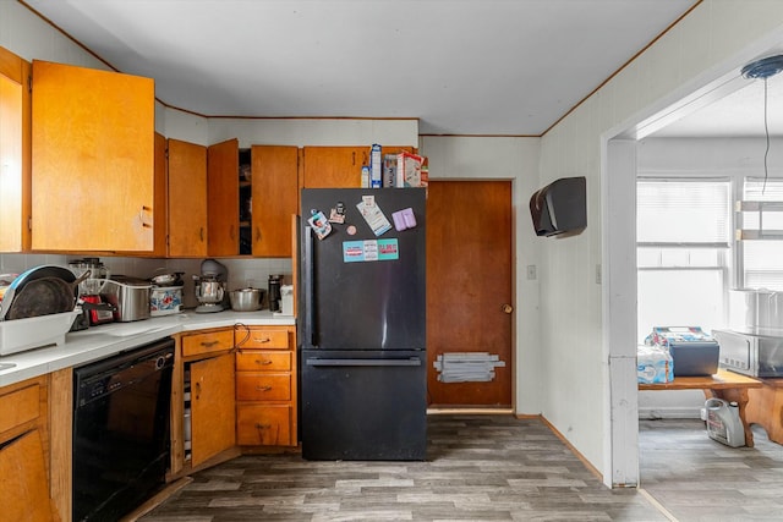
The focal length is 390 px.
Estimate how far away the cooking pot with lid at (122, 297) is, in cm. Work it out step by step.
Edge pixels: (99, 292), (151, 292)
Physical size: about 30.5 cm
Apparent size = 151 - 99 = 52 px
Distance from the camera = focal length * physical size / apparent size = 390 * 30.5 / 52 = 228.8 cm
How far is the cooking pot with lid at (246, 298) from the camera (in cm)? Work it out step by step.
Edge pixels: (229, 299), (263, 299)
Physical size: about 24.2 cm
Apparent size = 263 - 229 = 34 px
Distance from the camera = focal length * physical size / apparent size = 390 * 24.2 / 34 = 277.6 cm
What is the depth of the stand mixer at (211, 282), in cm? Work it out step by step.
Edge pixels: (210, 258), (212, 312)
Physical size: about 38.2 cm
Apparent size = sqrt((212 - 210)^2 + (312 - 258)^2) = 54 px
Distance from the camera = focal length * physical size / apparent size = 390 * 38.2 / 54 = 275.9 cm
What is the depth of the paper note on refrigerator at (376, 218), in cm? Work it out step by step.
Edge pixels: (362, 196), (384, 233)
Physical size: about 26.7 cm
Apparent size = sqrt((384 - 362)^2 + (233 - 196)^2) = 43 px
Distance from the camera = focal length * physical size / apparent size = 390 * 26.7 / 43 = 242.2 cm
